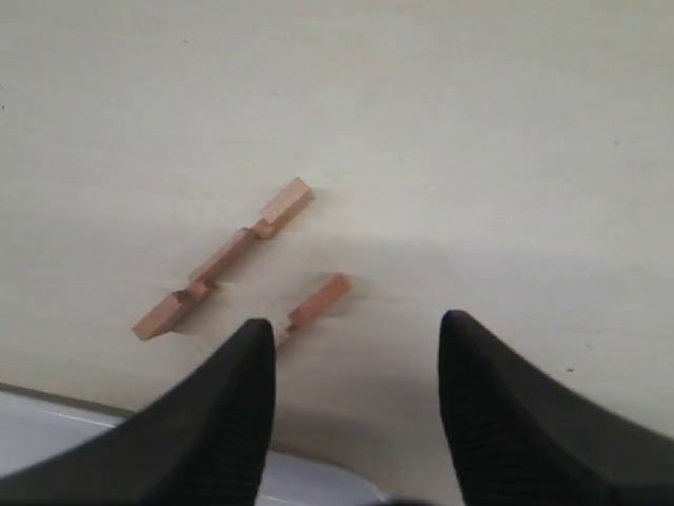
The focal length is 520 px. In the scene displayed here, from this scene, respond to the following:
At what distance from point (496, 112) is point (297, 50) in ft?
0.260

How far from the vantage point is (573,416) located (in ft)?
0.238

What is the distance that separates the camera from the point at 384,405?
188 millimetres

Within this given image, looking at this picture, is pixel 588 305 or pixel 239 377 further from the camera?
pixel 588 305

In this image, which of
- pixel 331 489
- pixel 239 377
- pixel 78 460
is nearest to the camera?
pixel 78 460

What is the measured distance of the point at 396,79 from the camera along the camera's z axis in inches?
7.79

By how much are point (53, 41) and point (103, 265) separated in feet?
0.294

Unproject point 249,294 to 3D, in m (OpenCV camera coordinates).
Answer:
(-0.032, 0.023, 0.193)

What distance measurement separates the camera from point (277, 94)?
0.199 meters

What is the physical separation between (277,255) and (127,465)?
135mm

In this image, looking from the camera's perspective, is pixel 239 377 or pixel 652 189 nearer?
pixel 239 377

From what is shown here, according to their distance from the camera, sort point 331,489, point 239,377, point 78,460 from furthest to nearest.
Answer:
point 331,489 > point 239,377 > point 78,460

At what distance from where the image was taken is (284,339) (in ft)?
0.627

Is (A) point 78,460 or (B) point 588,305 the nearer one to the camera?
(A) point 78,460

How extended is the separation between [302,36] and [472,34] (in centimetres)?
6.5

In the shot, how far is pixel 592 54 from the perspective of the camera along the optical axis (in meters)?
0.196

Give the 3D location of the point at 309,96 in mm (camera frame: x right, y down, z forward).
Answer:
(-10, -52, 199)

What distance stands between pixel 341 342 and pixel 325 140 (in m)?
0.075

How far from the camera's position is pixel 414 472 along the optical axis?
18.5cm

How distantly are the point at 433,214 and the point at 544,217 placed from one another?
40 millimetres

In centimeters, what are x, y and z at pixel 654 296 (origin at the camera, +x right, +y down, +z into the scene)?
(11.3, 2.3, 18.6)

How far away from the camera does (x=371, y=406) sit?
0.616ft

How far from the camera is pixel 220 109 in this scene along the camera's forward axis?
199 millimetres
